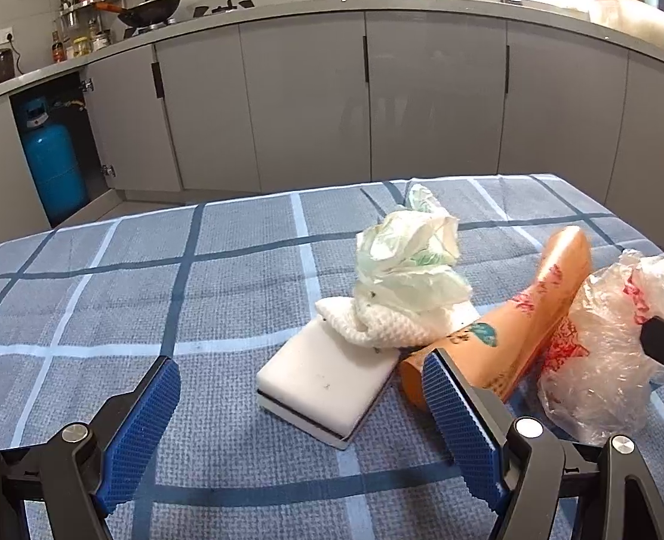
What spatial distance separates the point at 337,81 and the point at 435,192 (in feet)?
2.772

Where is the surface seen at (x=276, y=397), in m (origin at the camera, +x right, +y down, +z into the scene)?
(-0.026, 0.062, 0.171)

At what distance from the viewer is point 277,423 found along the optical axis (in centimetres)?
18.4

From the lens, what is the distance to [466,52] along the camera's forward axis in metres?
0.895

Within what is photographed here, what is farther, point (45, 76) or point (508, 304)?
point (45, 76)

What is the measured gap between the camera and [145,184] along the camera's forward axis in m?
1.524

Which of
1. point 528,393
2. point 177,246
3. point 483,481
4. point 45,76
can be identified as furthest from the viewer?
point 45,76

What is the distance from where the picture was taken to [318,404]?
16.2 centimetres

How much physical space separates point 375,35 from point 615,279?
105.8cm

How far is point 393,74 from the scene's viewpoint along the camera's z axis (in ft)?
3.277

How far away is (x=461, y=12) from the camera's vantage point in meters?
0.824

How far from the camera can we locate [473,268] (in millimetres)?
284

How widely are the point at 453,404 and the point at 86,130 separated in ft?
6.504

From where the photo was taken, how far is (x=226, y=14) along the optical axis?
0.985m

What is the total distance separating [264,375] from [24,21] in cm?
230.3

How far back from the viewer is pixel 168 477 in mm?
154

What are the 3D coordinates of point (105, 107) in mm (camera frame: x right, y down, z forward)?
(-997, -731, 1311)

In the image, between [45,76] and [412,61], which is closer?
[412,61]

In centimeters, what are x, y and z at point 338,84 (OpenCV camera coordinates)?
(2.9, -58.3, 106.6)

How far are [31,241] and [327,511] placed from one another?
45.6cm

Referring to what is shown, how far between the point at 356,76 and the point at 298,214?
87.6 centimetres

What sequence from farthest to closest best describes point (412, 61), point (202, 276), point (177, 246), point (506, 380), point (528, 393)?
point (412, 61) > point (177, 246) > point (202, 276) > point (528, 393) > point (506, 380)
